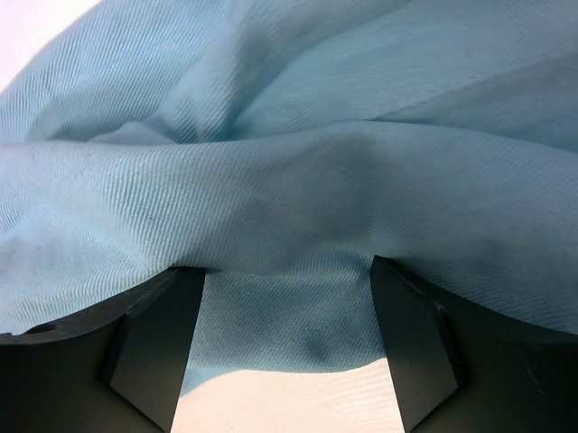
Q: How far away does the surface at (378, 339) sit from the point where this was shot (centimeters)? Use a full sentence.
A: From the lens, the surface at (378, 339) is about 14.2 cm away.
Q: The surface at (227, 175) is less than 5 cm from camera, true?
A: No
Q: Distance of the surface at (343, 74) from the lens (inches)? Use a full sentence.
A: Relative to the camera, the surface at (343, 74) sits at a depth of 4.8 in.
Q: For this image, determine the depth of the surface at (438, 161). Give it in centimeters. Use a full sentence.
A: From the viewpoint of this photo, the surface at (438, 161) is 11.4 cm away.
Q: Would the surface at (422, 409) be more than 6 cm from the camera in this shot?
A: Yes
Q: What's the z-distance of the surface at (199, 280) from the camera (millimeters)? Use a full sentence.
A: Relative to the camera, the surface at (199, 280) sits at a depth of 141 mm.
